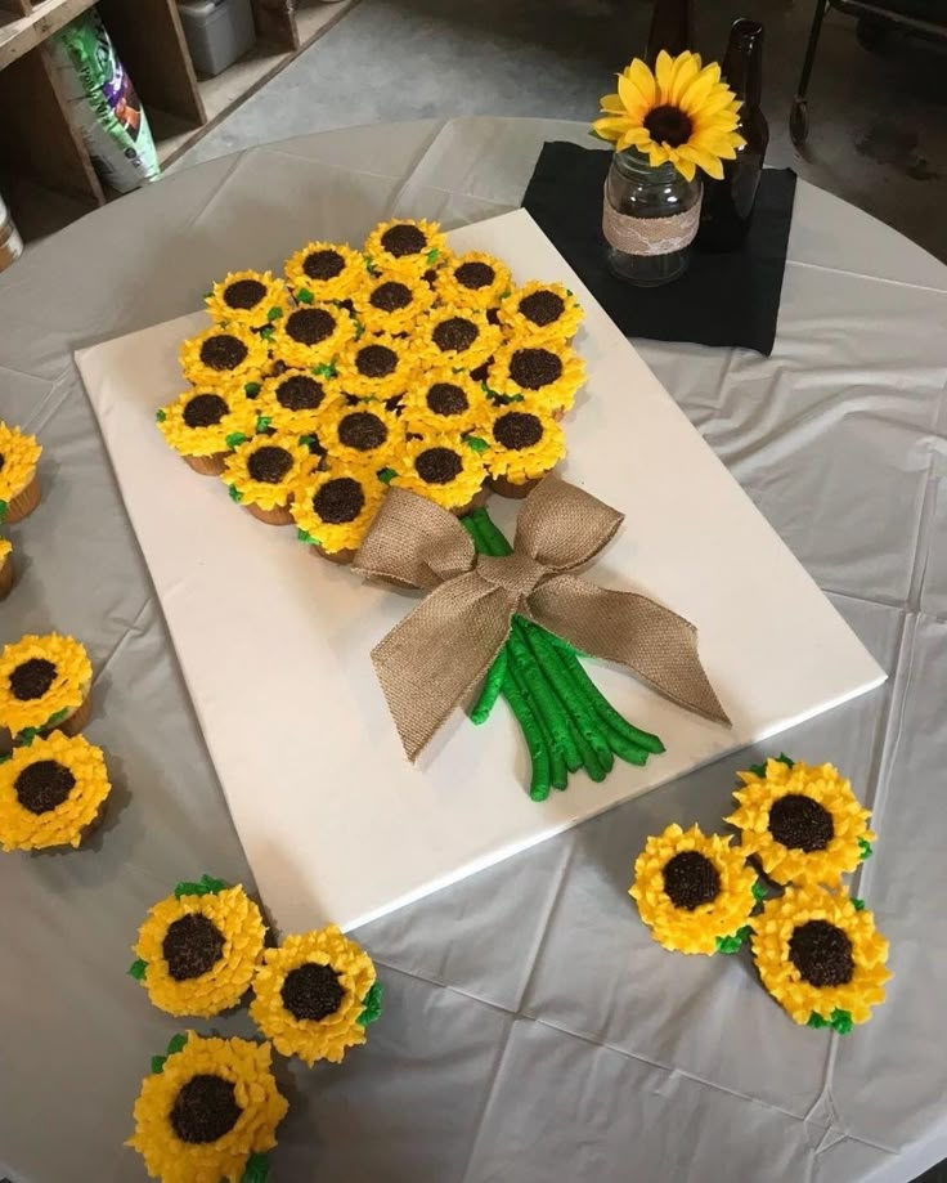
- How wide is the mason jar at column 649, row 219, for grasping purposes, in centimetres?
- 7.7 cm
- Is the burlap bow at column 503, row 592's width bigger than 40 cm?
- No
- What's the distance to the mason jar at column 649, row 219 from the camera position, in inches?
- 48.7 in
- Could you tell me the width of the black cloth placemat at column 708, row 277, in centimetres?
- 22.9 cm
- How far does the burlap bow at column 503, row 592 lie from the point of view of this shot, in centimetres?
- 108.0 cm
